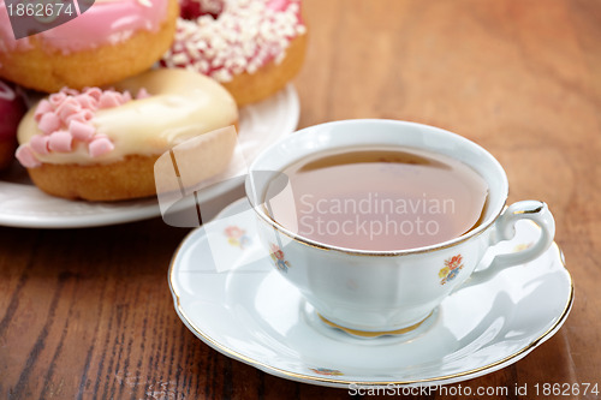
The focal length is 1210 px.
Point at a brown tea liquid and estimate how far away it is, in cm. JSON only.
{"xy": [380, 200], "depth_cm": 45.0}
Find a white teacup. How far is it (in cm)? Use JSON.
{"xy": [391, 272], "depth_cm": 40.7}
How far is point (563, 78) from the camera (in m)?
0.657
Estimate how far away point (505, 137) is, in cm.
59.4
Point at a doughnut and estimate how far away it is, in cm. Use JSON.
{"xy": [124, 133], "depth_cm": 50.0}
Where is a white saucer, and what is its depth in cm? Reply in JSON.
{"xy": [341, 358], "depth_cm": 42.2}
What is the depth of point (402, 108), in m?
0.630
